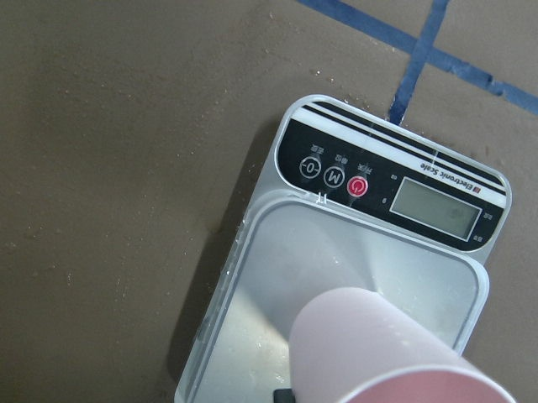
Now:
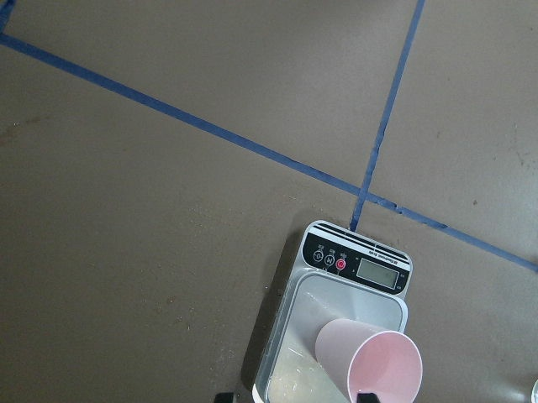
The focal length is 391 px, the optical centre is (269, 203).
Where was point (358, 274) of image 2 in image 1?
[393, 209]
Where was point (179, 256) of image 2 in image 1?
[42, 155]
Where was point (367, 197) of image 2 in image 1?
[431, 58]
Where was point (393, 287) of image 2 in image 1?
[466, 237]
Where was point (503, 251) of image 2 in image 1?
out of view
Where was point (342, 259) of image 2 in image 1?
[361, 177]
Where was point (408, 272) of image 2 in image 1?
[502, 210]
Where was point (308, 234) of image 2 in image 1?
[291, 123]
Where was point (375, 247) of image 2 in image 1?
[435, 156]
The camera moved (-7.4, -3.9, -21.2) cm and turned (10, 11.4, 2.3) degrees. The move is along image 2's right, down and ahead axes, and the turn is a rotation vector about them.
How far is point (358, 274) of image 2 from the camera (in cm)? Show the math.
Same point in image 1: (393, 209)
Lens distortion: small
With the camera's turn undone = (393, 209) rotated by (-10, -11.4, -2.3) degrees = (314, 273)
Shift in x = 314 - 358 = -44 px
Pixels from centre = 314 - 269 = 45 px
Depth = (focal length * move right - pixels from centre * move ahead) / shift = (391 * (-7.4) - 45 * (-21.2)) / (-44) = (-2893.4 - (-954)) / (-44) = -1939.4 / (-44) = 44.1 cm
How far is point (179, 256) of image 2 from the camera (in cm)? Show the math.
Same point in image 1: (42, 155)
Lens distortion: small
With the camera's turn undone = (42, 155) rotated by (-10, -11.4, -2.3) degrees = (-77, 234)
Shift in x = -77 - 179 = -256 px
Pixels from centre = -77 - 269 = -346 px
Depth = (focal length * move right - pixels from centre * move ahead) / shift = (391 * (-7.4) - (-346) * (-21.2)) / (-256) = (-2893.4 - 7335.2) / (-256) = -10228.6 / (-256) = 40.0 cm
